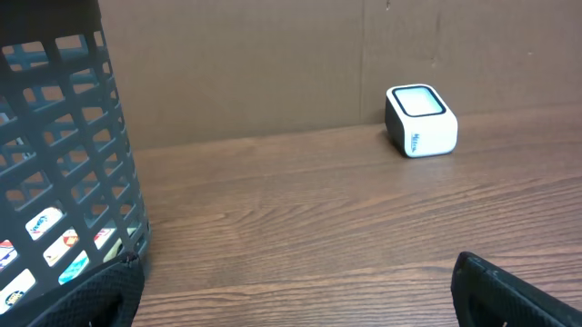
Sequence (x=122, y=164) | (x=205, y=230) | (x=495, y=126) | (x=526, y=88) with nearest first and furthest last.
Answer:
(x=122, y=164), (x=205, y=230), (x=495, y=126), (x=526, y=88)

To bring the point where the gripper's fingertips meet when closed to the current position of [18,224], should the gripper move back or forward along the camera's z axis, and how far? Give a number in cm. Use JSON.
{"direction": "forward", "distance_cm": 7.6}

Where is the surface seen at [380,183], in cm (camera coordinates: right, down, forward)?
(13.0, 2.8, 43.5)

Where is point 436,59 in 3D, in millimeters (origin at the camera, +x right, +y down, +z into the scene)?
(287, -208, 580)

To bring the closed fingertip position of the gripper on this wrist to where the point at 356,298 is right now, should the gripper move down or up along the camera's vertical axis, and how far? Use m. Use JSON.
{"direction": "down", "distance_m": 0.092}

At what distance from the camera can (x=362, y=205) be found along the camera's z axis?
1.300 feet

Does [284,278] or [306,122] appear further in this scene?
[306,122]

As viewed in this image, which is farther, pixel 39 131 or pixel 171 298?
pixel 171 298

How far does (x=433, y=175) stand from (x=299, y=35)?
34.3cm

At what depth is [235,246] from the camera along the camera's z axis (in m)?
0.350

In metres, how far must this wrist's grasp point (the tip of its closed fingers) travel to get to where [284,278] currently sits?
0.223

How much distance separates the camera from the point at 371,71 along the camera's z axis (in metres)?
0.587

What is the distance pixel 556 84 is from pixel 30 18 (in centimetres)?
84.2

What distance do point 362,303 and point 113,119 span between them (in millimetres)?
273

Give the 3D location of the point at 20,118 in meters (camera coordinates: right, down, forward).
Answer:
(-0.156, -0.027, 0.168)

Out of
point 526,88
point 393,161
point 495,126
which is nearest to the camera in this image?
point 393,161

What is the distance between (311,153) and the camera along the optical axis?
0.541m

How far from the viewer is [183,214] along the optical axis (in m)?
0.414

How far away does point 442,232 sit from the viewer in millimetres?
339

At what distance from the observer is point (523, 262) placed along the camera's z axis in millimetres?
292

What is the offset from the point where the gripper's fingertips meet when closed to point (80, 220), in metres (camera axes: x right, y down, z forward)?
(-0.154, 0.007, 0.119)

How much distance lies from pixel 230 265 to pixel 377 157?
0.306m

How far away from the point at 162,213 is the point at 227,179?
0.114 meters

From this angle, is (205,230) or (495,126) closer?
(205,230)

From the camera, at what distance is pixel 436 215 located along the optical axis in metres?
0.365

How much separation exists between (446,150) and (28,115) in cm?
51.8

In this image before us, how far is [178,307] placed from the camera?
283 millimetres
